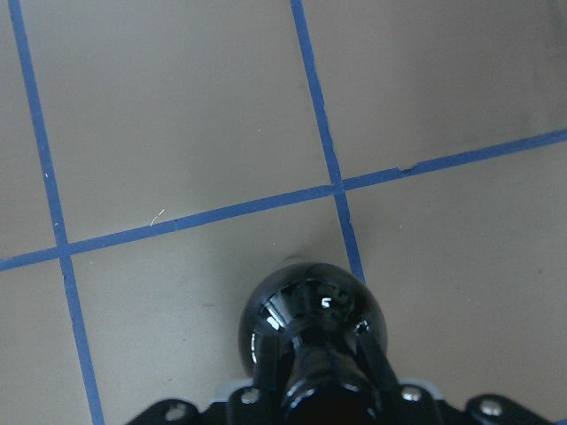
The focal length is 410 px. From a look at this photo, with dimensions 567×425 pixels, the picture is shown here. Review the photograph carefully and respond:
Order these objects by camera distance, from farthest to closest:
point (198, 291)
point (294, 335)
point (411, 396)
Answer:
point (198, 291) > point (294, 335) > point (411, 396)

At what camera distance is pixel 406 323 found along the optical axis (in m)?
0.349

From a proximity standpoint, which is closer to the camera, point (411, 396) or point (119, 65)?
point (411, 396)

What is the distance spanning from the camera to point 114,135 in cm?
35.6

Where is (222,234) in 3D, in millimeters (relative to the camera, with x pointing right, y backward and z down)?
(-56, -352, 19)

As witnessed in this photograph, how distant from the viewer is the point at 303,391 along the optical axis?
114 millimetres

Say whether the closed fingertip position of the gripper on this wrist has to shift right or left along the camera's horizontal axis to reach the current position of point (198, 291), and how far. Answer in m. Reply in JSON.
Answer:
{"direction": "left", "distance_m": 0.088}

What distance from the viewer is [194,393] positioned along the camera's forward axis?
1.138 ft

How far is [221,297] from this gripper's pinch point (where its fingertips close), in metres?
0.202

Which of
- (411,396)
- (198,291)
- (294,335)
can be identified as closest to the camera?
(411,396)

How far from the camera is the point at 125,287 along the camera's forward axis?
351 mm

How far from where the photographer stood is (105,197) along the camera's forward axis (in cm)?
35.4

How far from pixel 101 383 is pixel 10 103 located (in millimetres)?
256

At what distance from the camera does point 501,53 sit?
35.8 cm

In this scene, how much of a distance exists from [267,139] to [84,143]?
0.159 meters

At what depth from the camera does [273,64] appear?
1.176ft

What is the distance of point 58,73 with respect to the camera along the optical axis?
35.8 cm

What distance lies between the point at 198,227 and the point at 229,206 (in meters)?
0.031

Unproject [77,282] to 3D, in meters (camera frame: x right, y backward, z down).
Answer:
(-0.180, -0.351, 0.060)

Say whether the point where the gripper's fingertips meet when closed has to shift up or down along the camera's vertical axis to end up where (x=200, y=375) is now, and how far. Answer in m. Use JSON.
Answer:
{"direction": "down", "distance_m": 0.081}

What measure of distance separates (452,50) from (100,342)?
395mm

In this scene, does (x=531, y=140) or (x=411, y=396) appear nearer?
(x=411, y=396)

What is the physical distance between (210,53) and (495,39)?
0.823 ft

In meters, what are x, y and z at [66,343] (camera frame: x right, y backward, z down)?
(-0.188, -0.349, 0.112)

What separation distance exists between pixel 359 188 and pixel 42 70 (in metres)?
0.296

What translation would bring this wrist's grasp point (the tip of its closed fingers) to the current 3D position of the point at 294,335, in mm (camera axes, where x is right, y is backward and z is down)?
(-9, -1, -10)
